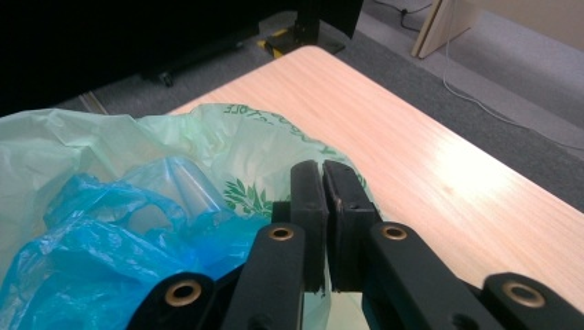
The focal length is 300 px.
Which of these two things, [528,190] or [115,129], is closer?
[115,129]

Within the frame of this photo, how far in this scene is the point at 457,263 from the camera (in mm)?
279

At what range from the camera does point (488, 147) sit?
4.001 feet

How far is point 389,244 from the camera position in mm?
66

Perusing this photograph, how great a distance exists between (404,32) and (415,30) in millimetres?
69

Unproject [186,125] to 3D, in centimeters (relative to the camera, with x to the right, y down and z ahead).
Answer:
(-6.9, -2.6, 19.6)

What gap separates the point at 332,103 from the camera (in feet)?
1.297

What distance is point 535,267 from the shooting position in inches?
11.03

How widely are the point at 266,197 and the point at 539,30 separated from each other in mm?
1529

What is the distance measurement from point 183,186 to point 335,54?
1.476m

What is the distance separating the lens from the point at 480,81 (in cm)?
147.8

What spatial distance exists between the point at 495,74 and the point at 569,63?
1.666 feet

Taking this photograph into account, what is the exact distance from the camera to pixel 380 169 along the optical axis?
1.106 ft

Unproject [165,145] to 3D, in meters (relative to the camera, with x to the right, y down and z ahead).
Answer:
(-0.082, -0.013, 0.196)

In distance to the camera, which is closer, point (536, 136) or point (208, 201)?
point (208, 201)

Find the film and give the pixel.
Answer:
[227,129]

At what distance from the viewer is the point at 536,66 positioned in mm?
1593

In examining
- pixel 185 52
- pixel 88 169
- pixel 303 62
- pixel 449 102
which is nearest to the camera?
pixel 88 169
